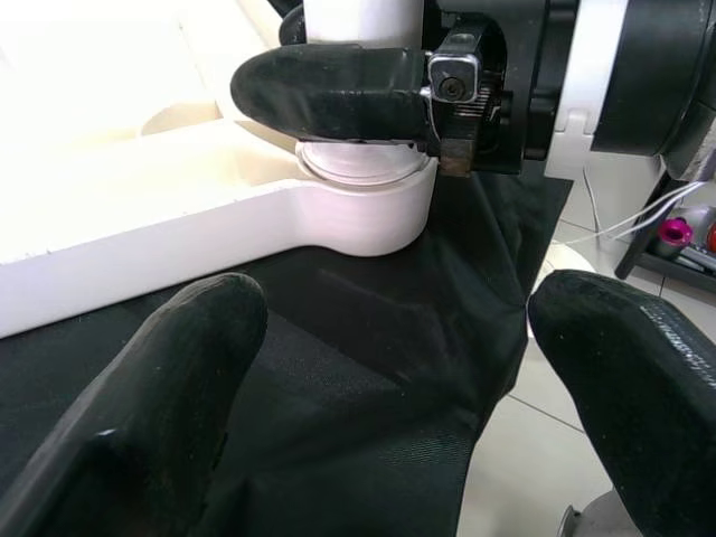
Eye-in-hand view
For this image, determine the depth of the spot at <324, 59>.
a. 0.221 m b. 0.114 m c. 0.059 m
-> b
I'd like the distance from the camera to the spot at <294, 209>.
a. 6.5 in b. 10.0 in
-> a
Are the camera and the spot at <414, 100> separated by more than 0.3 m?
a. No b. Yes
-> a
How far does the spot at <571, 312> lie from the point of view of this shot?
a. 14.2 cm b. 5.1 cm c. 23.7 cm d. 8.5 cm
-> d
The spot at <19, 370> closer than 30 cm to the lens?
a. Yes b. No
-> a
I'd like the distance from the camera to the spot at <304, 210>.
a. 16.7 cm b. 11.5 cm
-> a
